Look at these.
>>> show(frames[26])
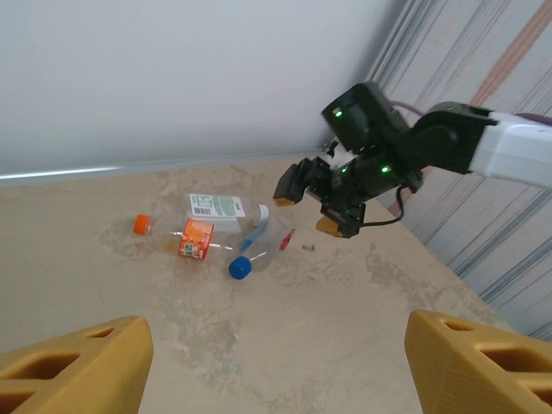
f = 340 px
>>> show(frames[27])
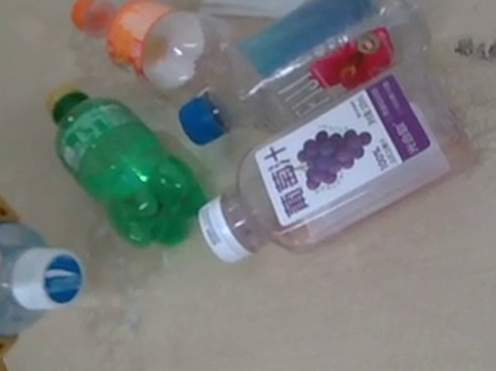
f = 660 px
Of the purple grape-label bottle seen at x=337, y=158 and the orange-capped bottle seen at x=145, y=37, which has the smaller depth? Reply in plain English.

I'd say the purple grape-label bottle.

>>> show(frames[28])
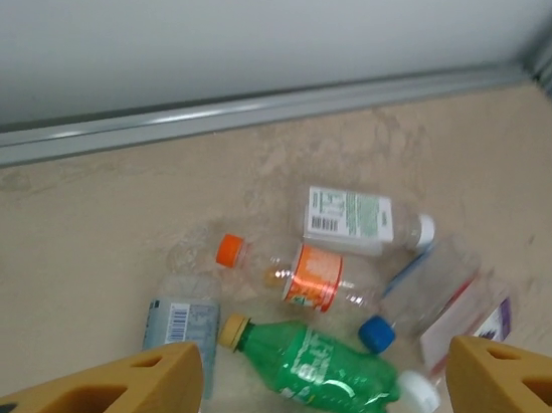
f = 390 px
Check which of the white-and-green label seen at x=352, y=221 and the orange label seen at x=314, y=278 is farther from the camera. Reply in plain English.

The white-and-green label is further away.

